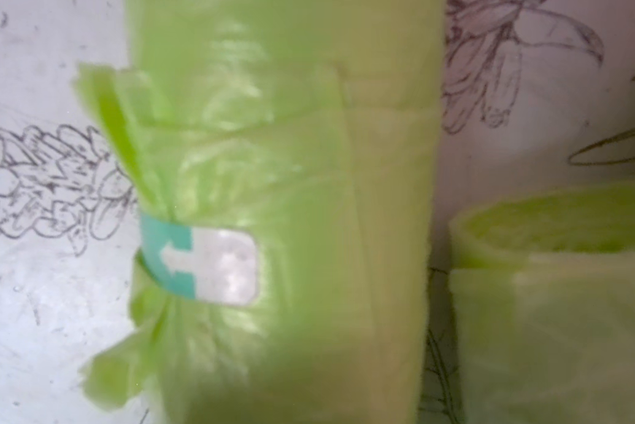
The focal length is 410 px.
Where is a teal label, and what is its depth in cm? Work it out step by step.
Location: (199, 270)
Opposite edges: (192, 298), (204, 227)
Size in the image = sqrt((204 - 192)^2 + (298 - 227)^2) = 72 px
Real size ≈ 1.0 cm
Depth = focal length * real size / size in the image = 410 * 1.0 / 72 = 5.7 cm
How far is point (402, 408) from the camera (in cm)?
6.5
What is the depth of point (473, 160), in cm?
9.9
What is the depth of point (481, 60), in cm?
9.4
